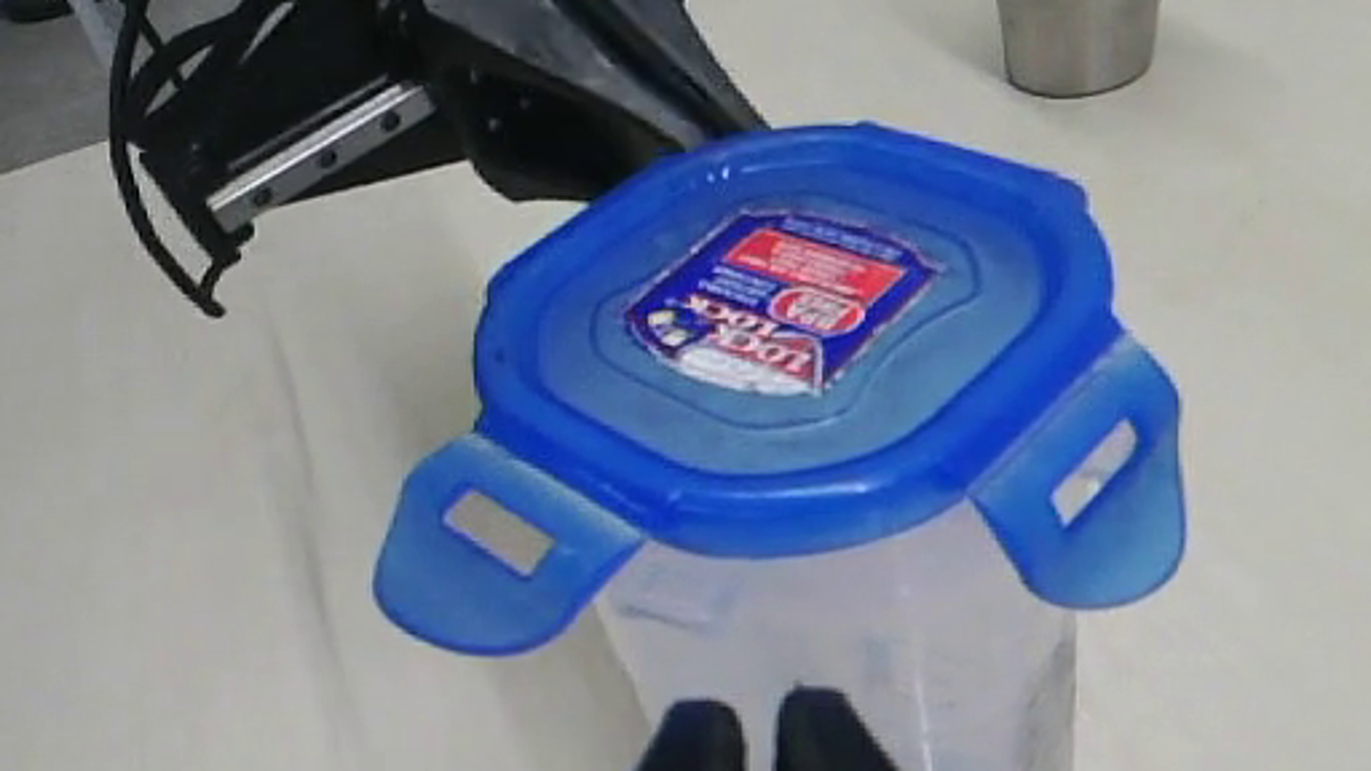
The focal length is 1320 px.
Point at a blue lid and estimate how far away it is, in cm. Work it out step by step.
Pixel: (804, 338)
Endpoints: (482, 404), (1141, 352)
Span in the image = sqrt((1141 - 482)^2 + (404 - 352)^2) = 661 px
True span ≈ 8.6 cm
Depth = focal length * true span / span in the image = 1320 * 8.6 / 661 = 17.2 cm
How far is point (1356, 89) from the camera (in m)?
0.557
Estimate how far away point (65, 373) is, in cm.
55.9
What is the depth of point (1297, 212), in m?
0.500
